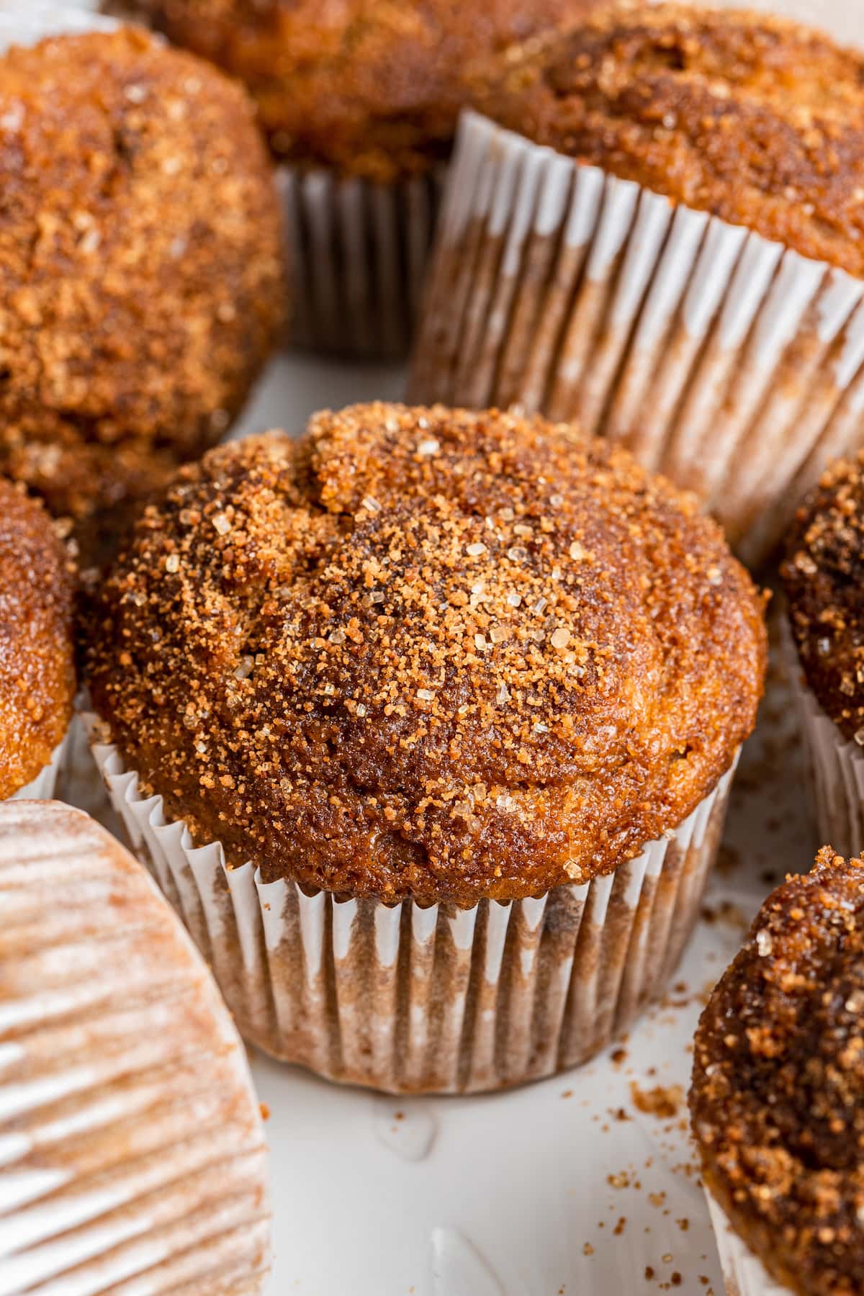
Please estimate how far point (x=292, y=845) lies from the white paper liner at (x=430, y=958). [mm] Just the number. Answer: 22
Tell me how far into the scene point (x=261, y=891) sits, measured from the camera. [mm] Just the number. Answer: 211
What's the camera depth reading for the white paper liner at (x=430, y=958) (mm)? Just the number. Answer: 217
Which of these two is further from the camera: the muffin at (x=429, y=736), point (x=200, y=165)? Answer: point (x=200, y=165)
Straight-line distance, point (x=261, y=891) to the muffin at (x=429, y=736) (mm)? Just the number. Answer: 25
